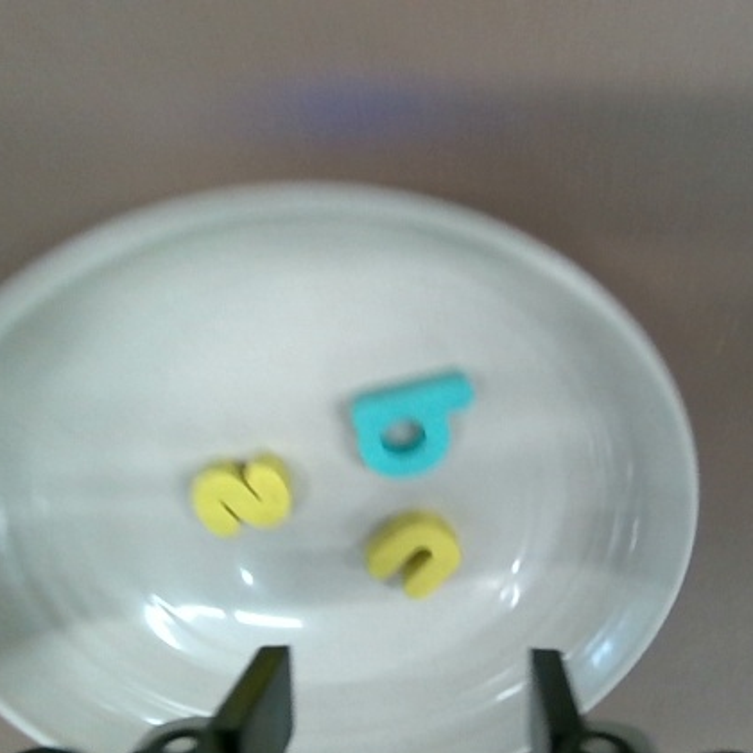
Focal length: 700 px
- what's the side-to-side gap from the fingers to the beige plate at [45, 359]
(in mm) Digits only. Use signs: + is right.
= -81
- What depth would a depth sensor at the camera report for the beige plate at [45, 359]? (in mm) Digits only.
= 153
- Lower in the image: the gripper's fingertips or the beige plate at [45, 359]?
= the gripper's fingertips
